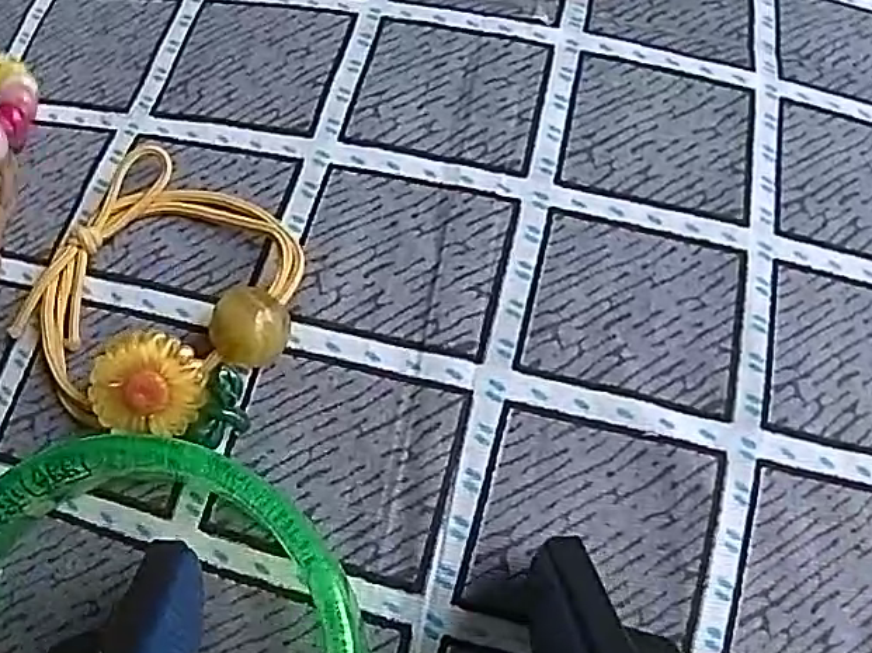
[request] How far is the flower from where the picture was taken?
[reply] ~13.5 centimetres
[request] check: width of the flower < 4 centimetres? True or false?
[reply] True
